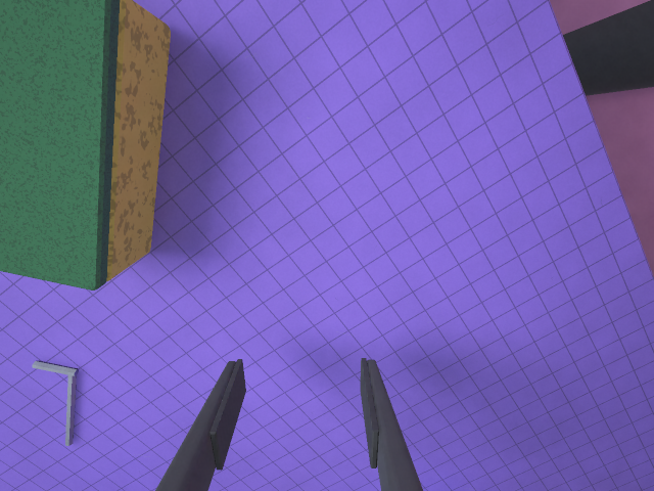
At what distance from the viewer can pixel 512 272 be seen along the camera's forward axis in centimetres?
16.3

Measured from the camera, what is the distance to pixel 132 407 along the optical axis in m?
0.19

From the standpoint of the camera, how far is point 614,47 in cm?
31.4

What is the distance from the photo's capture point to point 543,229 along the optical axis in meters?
0.16

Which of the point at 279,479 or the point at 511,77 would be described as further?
the point at 279,479

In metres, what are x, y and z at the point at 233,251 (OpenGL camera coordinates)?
(-0.045, -0.003, -0.155)

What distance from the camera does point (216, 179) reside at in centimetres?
14.4

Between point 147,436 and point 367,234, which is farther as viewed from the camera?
point 147,436

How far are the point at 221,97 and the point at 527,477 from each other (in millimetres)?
290

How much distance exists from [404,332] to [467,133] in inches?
4.07

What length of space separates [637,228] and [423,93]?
53.3cm

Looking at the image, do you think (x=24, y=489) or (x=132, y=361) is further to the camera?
(x=24, y=489)

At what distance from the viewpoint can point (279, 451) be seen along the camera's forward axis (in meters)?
0.20

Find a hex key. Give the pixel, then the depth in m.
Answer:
[71, 393], 0.177 m

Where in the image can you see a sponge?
(79, 136)

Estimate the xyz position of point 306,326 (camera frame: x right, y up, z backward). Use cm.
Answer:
(-1.1, -4.3, -17.1)

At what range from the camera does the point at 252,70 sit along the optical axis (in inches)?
5.11

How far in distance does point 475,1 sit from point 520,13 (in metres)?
0.02

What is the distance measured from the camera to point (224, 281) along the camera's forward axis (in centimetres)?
16.1
